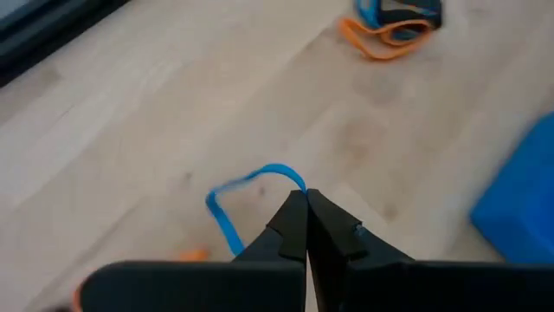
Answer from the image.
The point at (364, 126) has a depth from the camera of 8.7 inches.
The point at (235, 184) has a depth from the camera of 7.7 inches.
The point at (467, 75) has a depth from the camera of 9.8 inches.
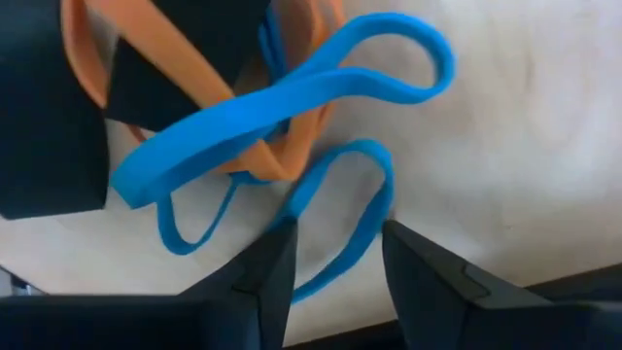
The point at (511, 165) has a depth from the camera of 3.6 inches.
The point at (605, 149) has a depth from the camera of 3.4 inches.
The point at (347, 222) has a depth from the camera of 4.2 inches.
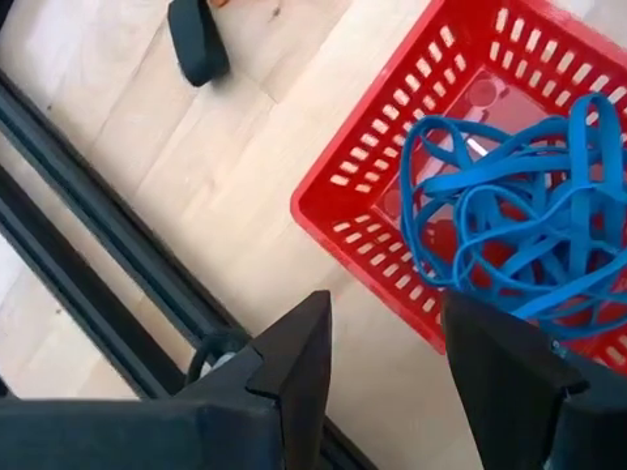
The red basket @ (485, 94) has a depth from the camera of 7.5 inches.
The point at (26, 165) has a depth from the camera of 12.3 inches.
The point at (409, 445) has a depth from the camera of 8.7 inches.
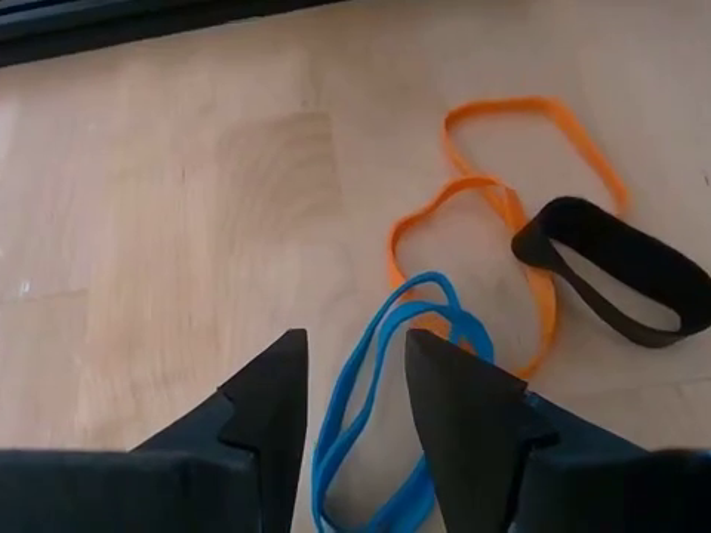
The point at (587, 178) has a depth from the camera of 6.7 inches.
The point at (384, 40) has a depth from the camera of 8.2 inches.
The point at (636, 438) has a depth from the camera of 5.2 inches.
